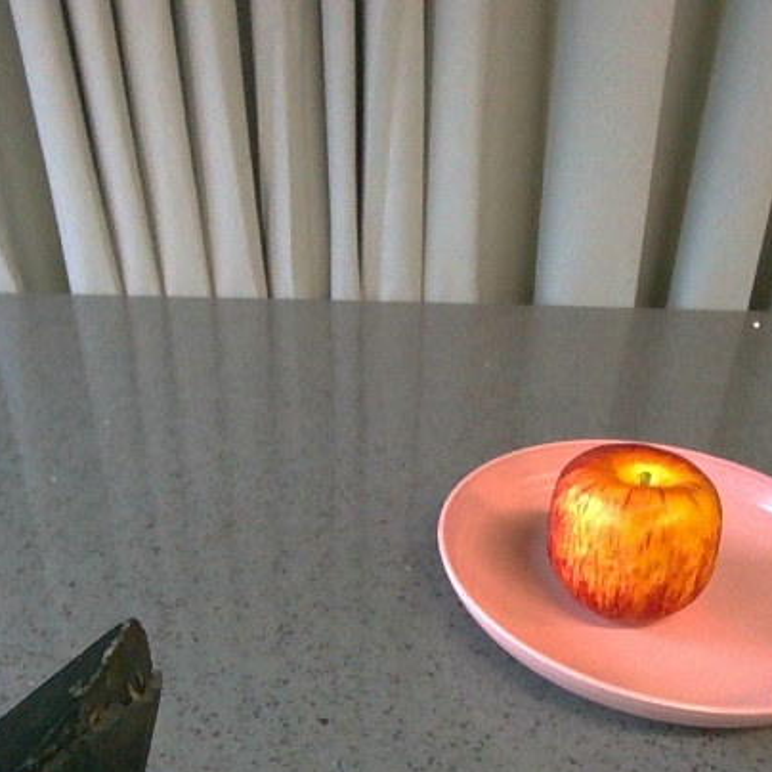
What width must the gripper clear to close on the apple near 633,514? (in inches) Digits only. 2.6
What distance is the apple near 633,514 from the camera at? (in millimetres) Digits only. 291
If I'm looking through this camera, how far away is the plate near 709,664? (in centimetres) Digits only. 30.8
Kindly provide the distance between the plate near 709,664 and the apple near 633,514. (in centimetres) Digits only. 7.4
